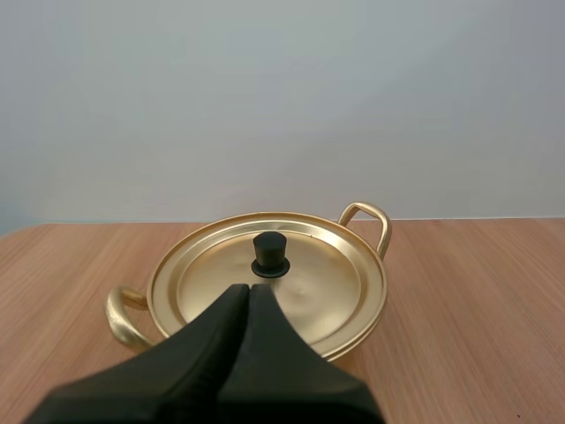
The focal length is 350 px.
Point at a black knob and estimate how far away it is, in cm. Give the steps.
Position in the image: (271, 264)
Edges: (270, 231), (270, 277)
Apparent size = 277 - 231 = 46 px
Actual size ≈ 3.2 cm
Distance from the camera = focal length × actual size / apparent size = 350 × 3.2 / 46 = 24.3 cm
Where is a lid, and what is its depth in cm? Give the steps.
Position in the image: (324, 274)
Edges: (156, 269), (386, 284)
Apparent size = √((386 - 156)² + (284 - 269)²) = 230 px
Actual size ≈ 16.3 cm
Distance from the camera = focal length × actual size / apparent size = 350 × 16.3 / 230 = 24.8 cm
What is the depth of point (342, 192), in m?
0.431
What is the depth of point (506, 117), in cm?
38.3
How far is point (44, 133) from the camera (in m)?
0.388
